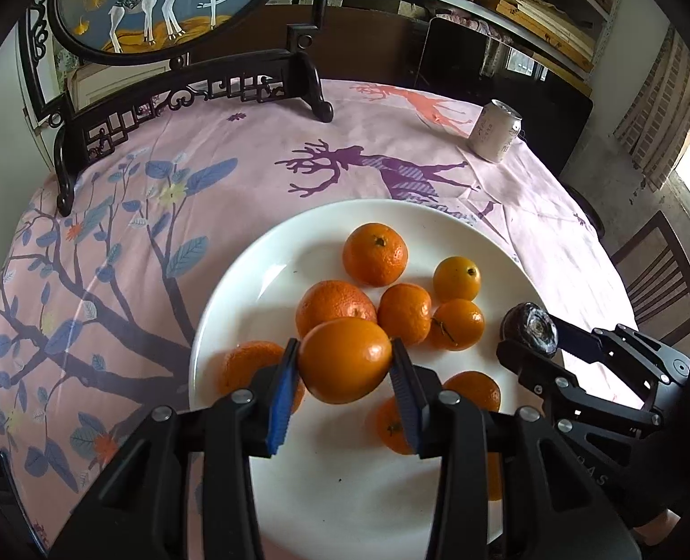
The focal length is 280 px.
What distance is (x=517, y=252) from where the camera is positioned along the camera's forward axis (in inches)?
9.91

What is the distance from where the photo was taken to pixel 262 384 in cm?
8.9

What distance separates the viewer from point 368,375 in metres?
0.100

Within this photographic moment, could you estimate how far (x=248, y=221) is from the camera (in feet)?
0.708

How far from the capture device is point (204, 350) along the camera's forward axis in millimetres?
129

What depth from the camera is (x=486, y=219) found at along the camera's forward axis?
0.869 ft

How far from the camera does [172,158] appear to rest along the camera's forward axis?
0.815 feet

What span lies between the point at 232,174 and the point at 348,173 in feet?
0.389

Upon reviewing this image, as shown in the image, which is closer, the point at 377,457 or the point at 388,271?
the point at 377,457

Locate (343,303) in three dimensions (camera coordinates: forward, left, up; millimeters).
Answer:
(143, 1, -12)

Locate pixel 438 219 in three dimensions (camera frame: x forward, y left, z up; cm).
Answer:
(21.2, -7.7, 4.9)

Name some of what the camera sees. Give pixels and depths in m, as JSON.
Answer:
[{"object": "big white plate", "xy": [237, 304], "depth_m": 0.154}, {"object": "smooth orange", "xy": [344, 359], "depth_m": 0.099}]

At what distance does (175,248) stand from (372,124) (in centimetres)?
30.1

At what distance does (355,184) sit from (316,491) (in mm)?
255

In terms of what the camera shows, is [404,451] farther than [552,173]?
No

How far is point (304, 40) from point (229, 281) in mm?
357

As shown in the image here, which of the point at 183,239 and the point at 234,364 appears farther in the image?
the point at 183,239

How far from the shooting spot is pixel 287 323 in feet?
0.561
